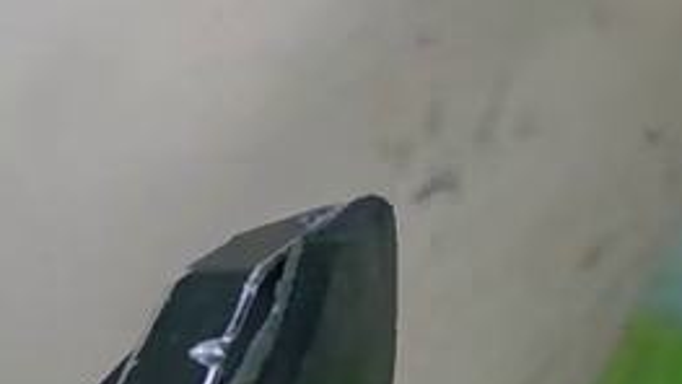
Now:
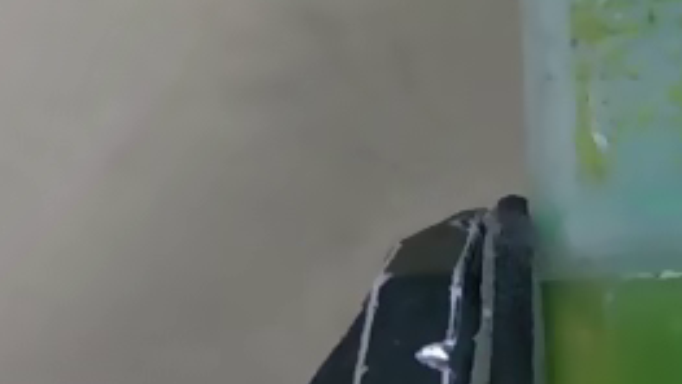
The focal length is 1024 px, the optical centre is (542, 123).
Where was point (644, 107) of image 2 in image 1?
moved
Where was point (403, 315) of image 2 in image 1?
on the gripper
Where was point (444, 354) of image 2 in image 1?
on the gripper
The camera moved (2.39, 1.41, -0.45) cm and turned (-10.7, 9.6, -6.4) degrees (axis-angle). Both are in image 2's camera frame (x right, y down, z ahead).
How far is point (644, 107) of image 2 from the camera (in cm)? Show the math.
Same point in image 1: it moved, so can't triangulate
Depth ≈ 9.2 cm
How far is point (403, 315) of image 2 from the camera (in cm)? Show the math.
Same point in image 1: it moves with the camera, so can't triangulate
Depth ≈ 7.3 cm
